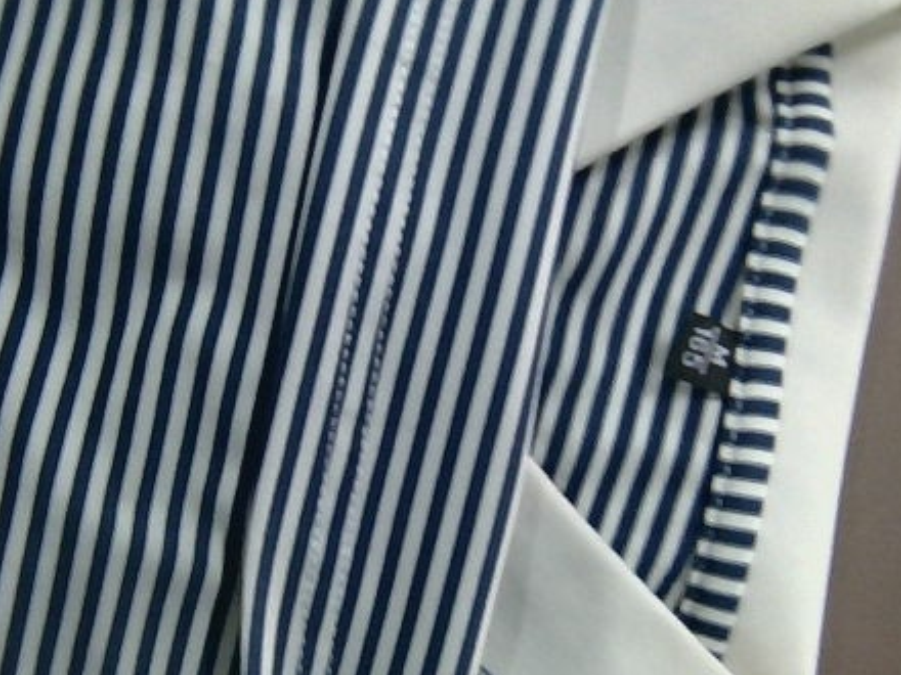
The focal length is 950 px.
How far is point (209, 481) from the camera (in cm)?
18.5
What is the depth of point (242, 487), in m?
0.185
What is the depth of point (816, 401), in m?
0.197
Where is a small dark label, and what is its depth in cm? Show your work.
Position in the image: (701, 350)
Endpoints: (693, 385), (715, 319)
Size in pixels = √((715 − 693)² + (385 − 319)²) = 70 px
Actual size ≈ 1.4 cm
Depth = focal length × actual size ÷ size in pixels = 950 × 1.4 ÷ 70 = 19.0 cm
